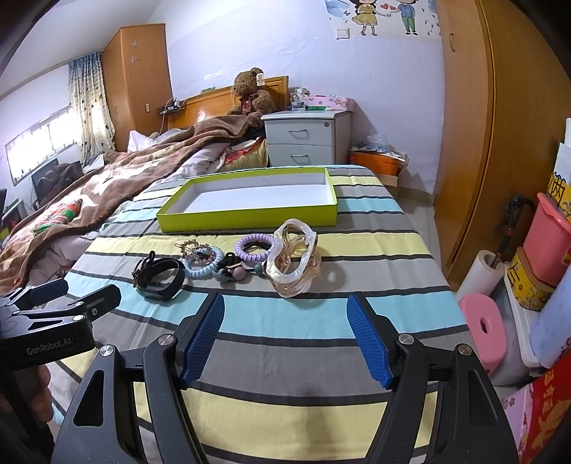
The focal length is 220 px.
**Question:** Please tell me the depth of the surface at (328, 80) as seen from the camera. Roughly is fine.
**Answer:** 117cm

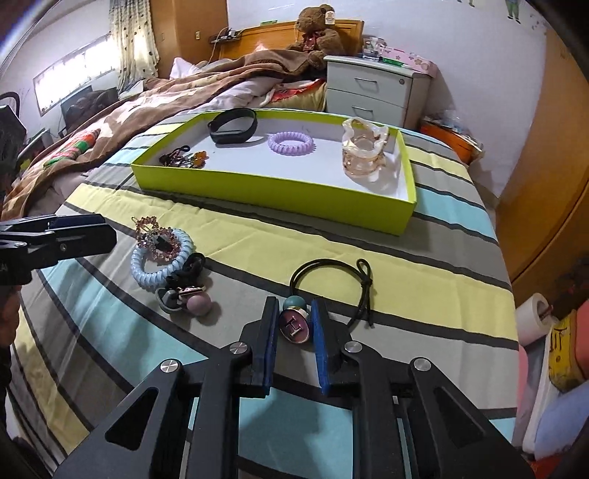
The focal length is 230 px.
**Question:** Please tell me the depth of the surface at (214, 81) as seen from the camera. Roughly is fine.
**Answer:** 89cm

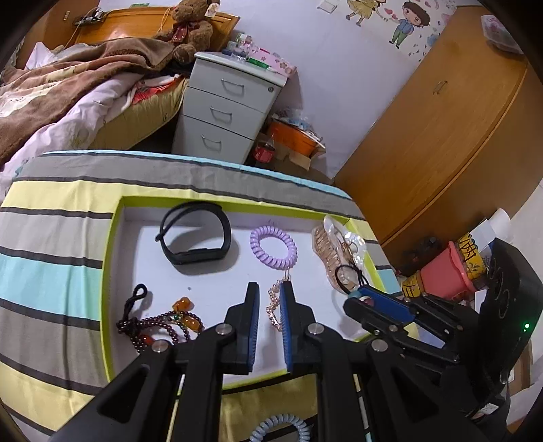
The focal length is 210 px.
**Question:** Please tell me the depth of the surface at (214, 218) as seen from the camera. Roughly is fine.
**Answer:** 20cm

